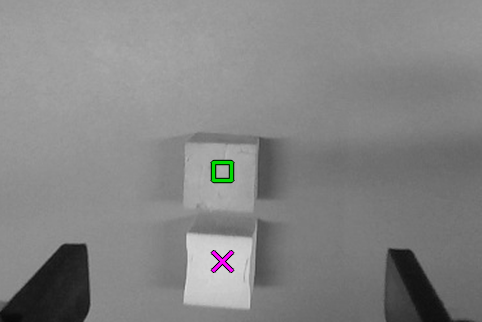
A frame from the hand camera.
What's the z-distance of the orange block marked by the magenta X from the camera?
43.5 centimetres.
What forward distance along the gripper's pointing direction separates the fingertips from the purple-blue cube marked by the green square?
26.8 centimetres.
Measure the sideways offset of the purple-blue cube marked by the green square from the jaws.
Left: 3.1 centimetres.
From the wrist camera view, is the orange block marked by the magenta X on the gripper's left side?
Yes.
